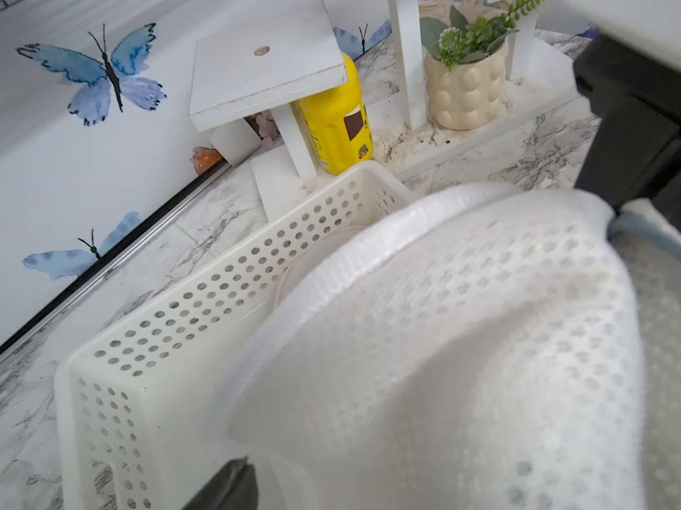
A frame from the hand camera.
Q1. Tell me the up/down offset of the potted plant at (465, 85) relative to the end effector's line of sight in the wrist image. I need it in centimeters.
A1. 8.2 centimetres up

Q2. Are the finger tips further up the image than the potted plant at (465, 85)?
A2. no

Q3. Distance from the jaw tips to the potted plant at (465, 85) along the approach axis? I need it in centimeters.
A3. 40.4 centimetres

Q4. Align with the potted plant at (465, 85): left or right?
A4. right

